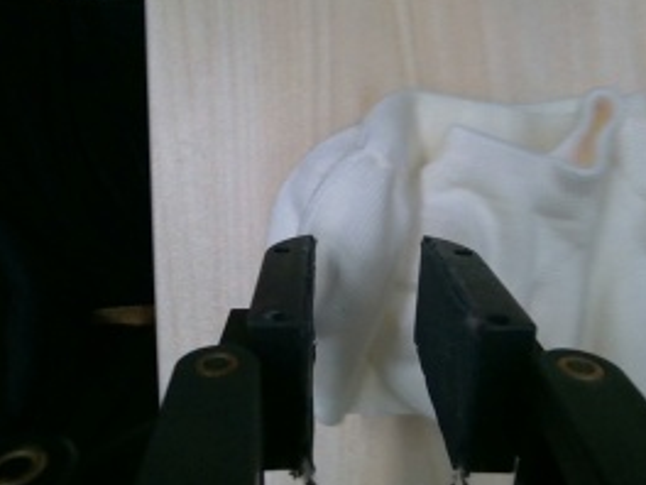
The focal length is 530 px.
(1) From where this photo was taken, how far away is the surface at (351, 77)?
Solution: 165 millimetres
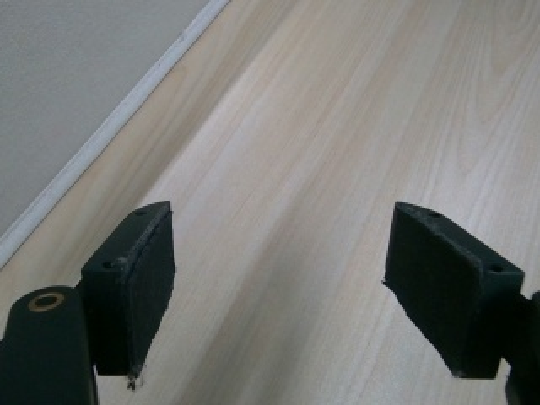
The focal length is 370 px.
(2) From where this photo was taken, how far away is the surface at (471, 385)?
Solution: 161 millimetres
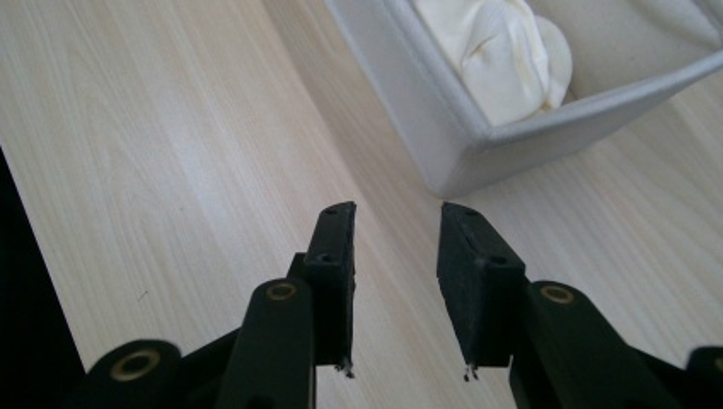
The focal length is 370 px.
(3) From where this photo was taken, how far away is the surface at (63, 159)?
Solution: 245 millimetres
